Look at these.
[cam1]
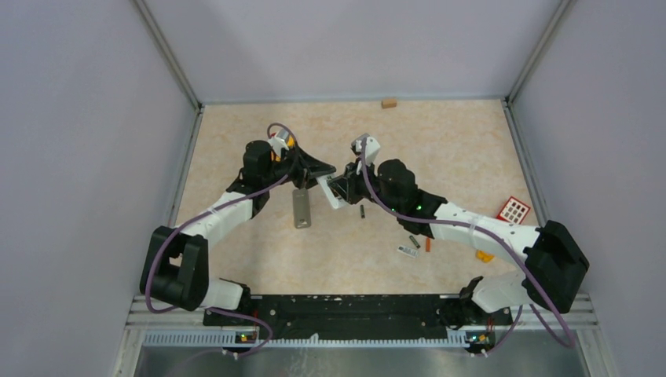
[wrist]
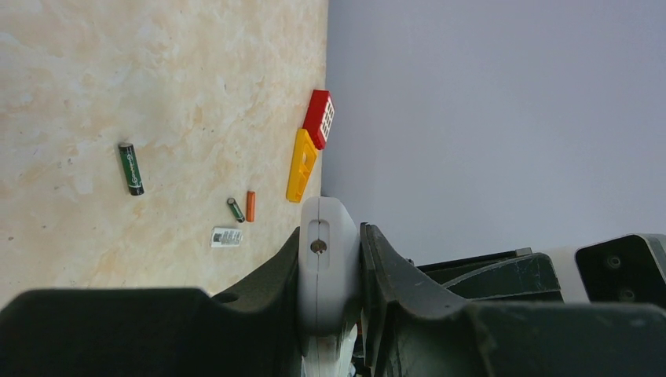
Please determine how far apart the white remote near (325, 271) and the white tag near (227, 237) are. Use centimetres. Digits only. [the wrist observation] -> 36
